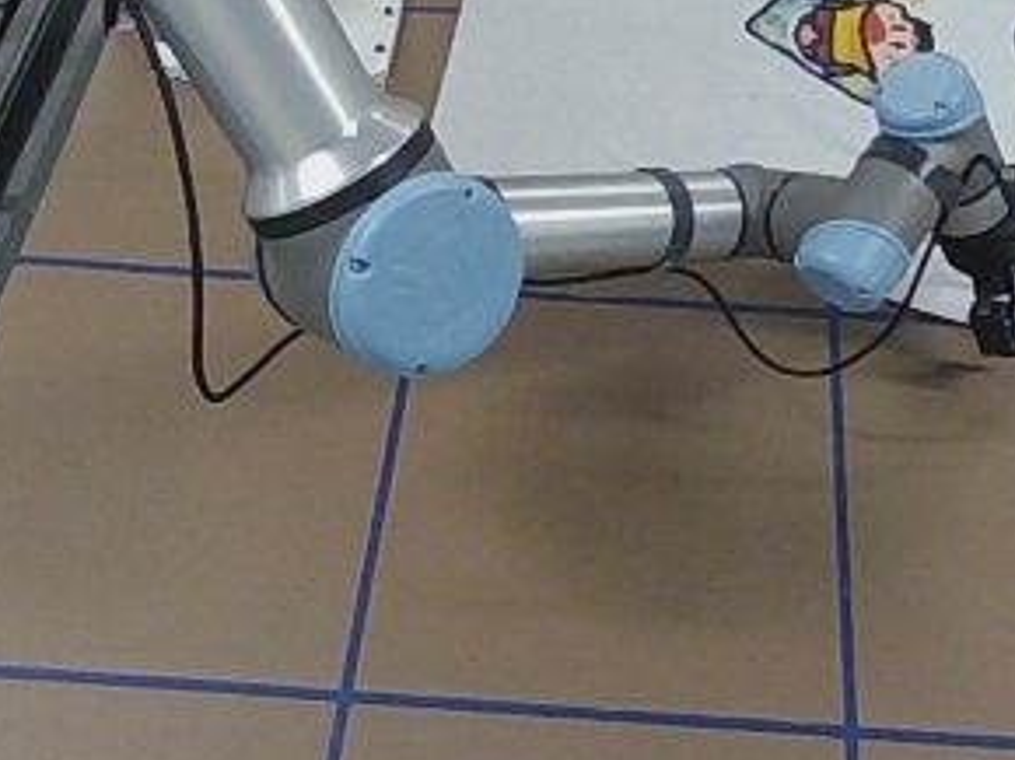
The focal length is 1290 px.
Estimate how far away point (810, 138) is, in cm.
136.8
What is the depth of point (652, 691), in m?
1.030
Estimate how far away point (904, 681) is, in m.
1.034
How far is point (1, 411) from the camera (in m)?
1.176
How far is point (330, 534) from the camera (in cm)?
110.7
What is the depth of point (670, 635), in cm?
105.6
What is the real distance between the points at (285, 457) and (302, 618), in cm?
15.6
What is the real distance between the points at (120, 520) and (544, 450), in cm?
37.0
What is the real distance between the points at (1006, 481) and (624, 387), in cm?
34.9
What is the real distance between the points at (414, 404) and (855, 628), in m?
0.434
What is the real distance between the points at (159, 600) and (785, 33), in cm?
89.4
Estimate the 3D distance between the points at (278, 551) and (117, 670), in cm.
15.5
